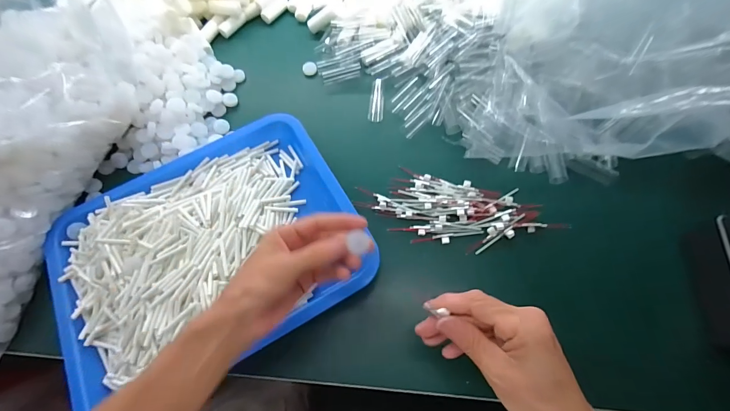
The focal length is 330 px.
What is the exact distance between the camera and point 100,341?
13.95 inches

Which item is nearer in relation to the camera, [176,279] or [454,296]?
[454,296]

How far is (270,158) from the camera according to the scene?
0.447 metres

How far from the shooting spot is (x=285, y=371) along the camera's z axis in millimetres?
359

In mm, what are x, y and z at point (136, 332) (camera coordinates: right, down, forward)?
(-235, 130, 344)

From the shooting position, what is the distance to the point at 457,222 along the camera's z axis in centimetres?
40.2

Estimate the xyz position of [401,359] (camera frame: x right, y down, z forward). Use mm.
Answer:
(42, 177, 385)

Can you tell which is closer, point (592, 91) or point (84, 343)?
point (84, 343)

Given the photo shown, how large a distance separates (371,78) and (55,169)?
41.0 cm

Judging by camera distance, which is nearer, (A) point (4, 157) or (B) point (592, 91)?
(A) point (4, 157)

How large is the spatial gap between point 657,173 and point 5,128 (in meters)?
0.732

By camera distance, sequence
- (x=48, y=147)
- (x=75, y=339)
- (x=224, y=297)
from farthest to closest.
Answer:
1. (x=48, y=147)
2. (x=75, y=339)
3. (x=224, y=297)

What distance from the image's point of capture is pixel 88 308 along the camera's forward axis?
0.356 m

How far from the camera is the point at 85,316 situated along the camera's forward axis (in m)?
0.358

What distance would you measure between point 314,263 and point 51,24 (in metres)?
0.494

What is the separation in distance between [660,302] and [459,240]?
0.770 feet

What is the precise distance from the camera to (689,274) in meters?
0.356

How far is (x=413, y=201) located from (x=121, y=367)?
1.171 ft

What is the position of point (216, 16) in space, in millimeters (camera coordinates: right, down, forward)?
(-244, -311, 550)

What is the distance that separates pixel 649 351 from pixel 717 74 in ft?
1.060

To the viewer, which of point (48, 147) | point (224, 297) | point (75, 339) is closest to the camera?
point (224, 297)

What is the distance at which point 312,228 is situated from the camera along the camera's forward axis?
30.3 centimetres

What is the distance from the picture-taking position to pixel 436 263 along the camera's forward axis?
39.7cm
